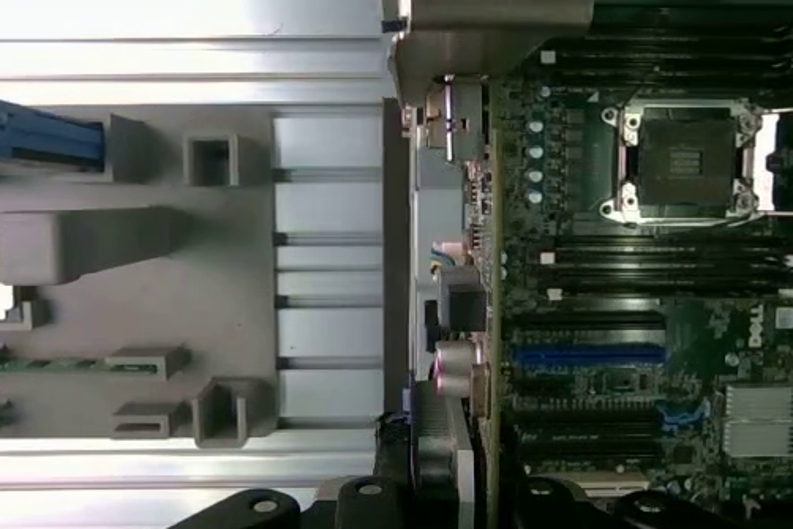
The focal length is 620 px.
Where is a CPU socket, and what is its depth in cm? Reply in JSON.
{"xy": [686, 149], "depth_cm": 36.8}
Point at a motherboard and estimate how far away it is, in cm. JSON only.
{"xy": [692, 217], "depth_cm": 37.3}
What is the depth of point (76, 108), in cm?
37.7
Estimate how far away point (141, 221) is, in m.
0.34
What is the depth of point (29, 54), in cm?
37.8
